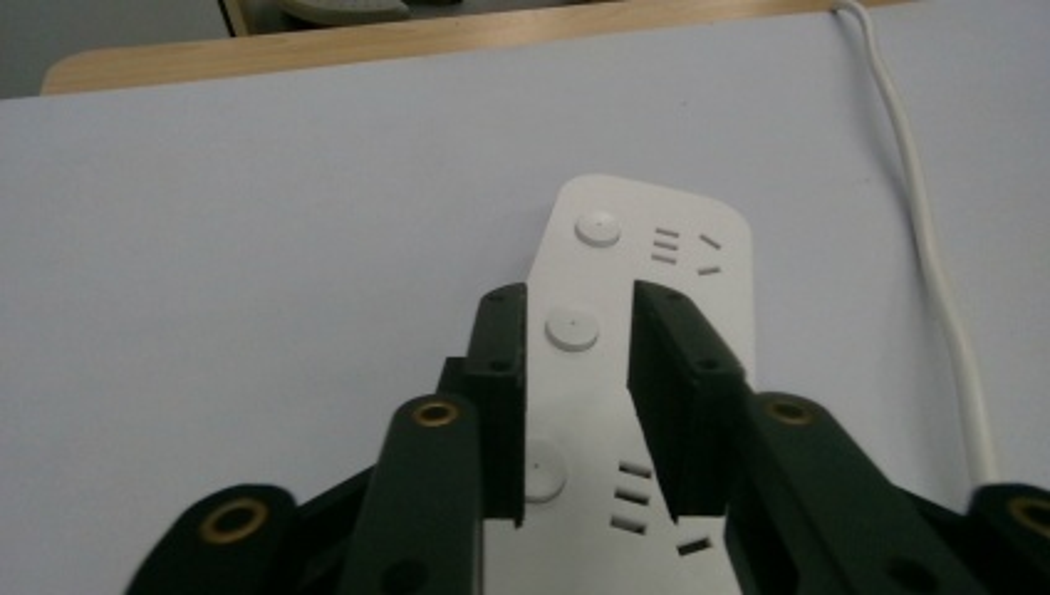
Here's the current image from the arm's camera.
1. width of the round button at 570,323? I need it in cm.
1.4 centimeters.
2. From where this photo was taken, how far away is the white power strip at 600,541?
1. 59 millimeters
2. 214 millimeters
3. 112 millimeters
3
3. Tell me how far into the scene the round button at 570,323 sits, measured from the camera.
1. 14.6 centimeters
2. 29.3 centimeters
1
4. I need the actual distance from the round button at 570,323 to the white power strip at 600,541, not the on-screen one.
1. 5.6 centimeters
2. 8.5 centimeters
1
